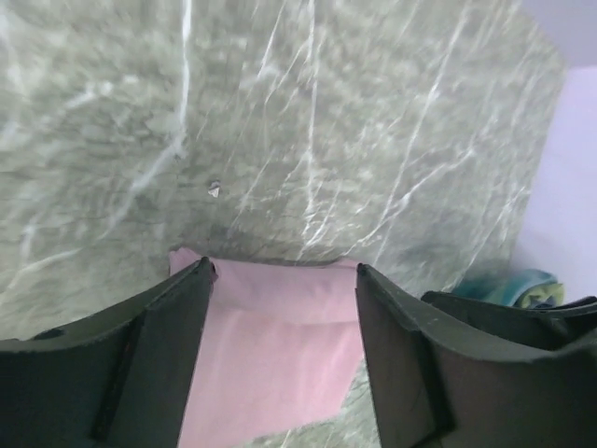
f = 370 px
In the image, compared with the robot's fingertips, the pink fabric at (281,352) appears lower.
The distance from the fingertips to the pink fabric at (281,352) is 188 millimetres.
